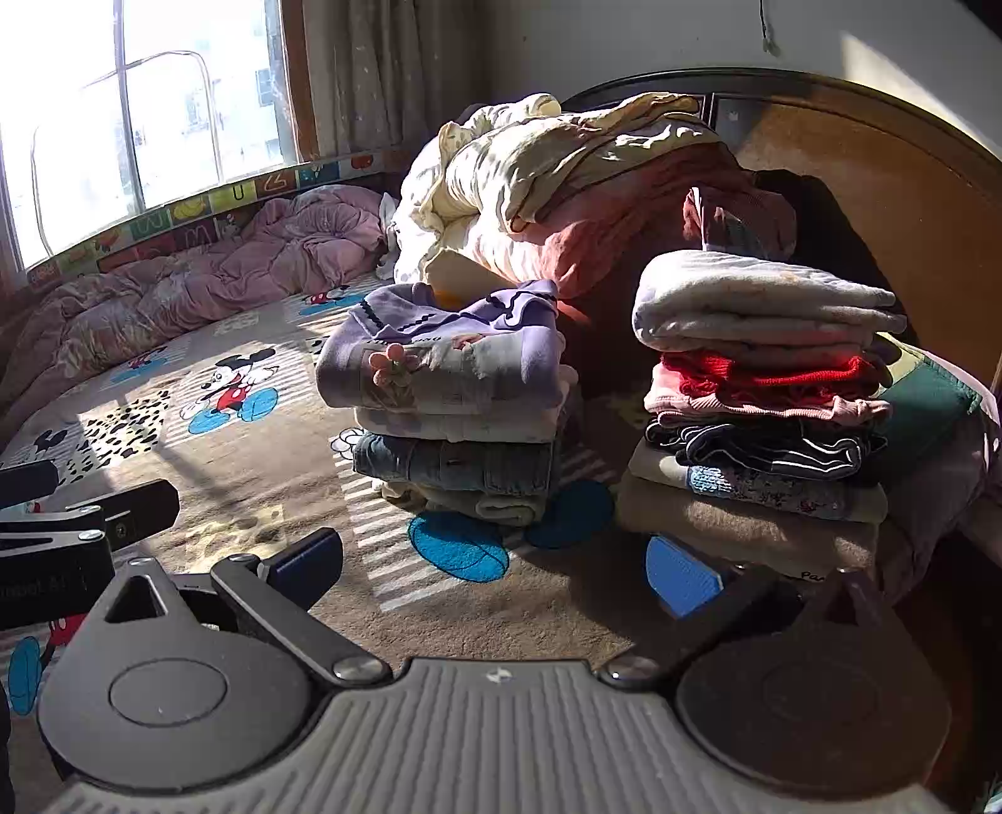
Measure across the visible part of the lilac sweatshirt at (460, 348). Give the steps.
Real size ≈ 21.4 cm
Endpoints: (322, 351), (563, 346)
Size in pixels = √((563 - 322)² + (351 - 346)²) = 241 px
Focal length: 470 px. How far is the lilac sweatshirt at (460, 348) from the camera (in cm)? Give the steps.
Distance from the camera = focal length · real size / size in pixels = 470 · 21.4 / 241 = 41.7 cm
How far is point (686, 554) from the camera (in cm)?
9.6
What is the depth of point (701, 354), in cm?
31.5
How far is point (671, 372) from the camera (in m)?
0.336
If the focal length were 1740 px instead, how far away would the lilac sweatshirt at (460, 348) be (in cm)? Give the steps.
Distance from the camera = focal length · real size / size in pixels = 1740 · 21.4 / 241 = 154.5 cm
